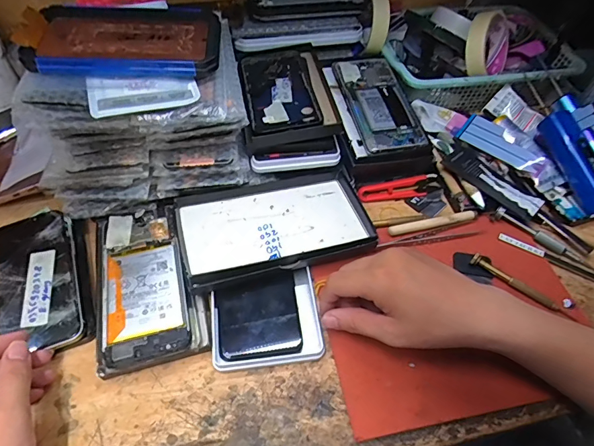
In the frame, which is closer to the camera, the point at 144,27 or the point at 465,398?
the point at 465,398

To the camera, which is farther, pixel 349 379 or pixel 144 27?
pixel 144 27

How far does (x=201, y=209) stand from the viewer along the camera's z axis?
1.443 ft

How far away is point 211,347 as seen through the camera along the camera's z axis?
0.373m

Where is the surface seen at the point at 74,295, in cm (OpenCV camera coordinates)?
(-20.7, 6.7, 38.0)

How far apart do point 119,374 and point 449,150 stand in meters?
0.435

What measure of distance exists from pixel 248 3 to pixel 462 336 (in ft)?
1.547

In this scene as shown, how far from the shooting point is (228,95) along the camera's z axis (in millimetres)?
386

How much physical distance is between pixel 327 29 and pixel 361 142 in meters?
0.163

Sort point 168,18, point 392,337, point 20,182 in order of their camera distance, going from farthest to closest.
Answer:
point 20,182 → point 168,18 → point 392,337

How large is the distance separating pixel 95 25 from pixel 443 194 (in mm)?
413

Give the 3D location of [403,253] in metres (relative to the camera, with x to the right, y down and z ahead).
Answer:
(0.089, 0.026, 0.342)

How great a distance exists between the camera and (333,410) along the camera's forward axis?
1.150 feet

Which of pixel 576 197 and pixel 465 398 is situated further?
pixel 576 197

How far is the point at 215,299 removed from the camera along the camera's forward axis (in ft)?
1.301

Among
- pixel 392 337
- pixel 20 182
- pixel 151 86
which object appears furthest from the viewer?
pixel 20 182

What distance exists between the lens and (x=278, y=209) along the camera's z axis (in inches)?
17.64

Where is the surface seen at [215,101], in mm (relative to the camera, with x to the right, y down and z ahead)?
(-75, -111, 374)

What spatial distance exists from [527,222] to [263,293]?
299 millimetres

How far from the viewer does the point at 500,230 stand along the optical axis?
45.7cm

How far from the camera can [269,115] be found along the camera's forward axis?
45.4cm

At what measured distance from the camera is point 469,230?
0.456 meters

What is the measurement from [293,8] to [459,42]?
8.60 inches
